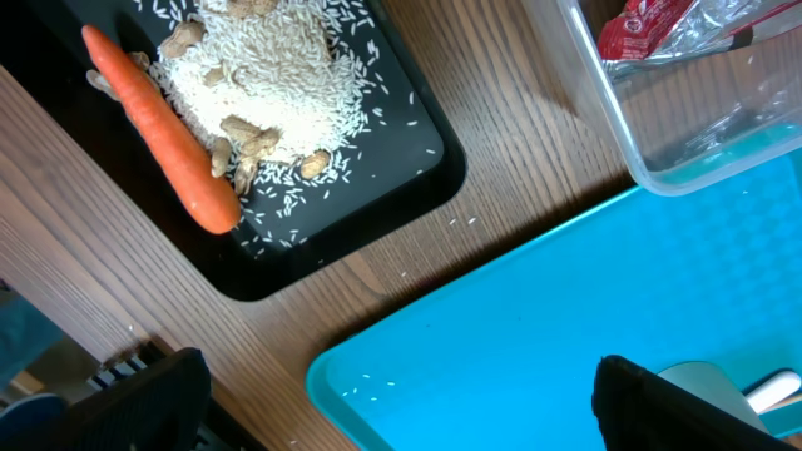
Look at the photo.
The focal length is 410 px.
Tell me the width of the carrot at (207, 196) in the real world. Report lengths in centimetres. 2.3 cm
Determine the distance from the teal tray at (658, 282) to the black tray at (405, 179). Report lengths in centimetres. 21.2 cm
